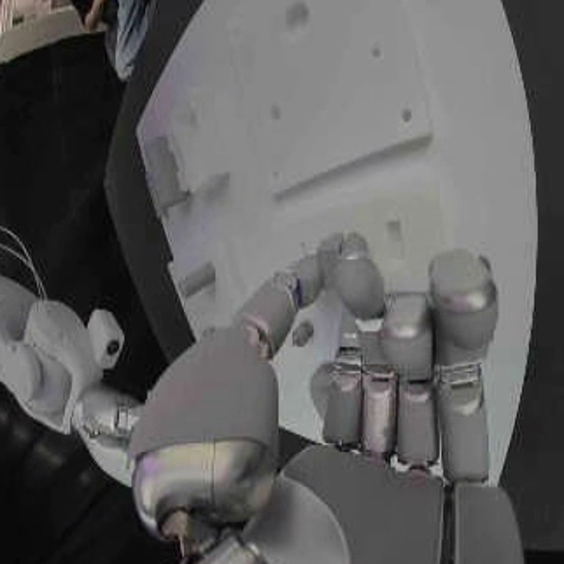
**Question:** How far is the spot at (274, 211) from where the picture was taken? Use millimeters.
**Answer:** 177

**Question:** What's the camera's distance to the board at (354, 86)? Use millimeters.
**Answer:** 107

**Question:** What distance separates the spot at (507, 156) from the camera? Use millimeters.
**Answer:** 74

**Question:** The spot at (121, 274) and the spot at (298, 235): which of them is farther from the lens?
**Answer:** spot at (121, 274)

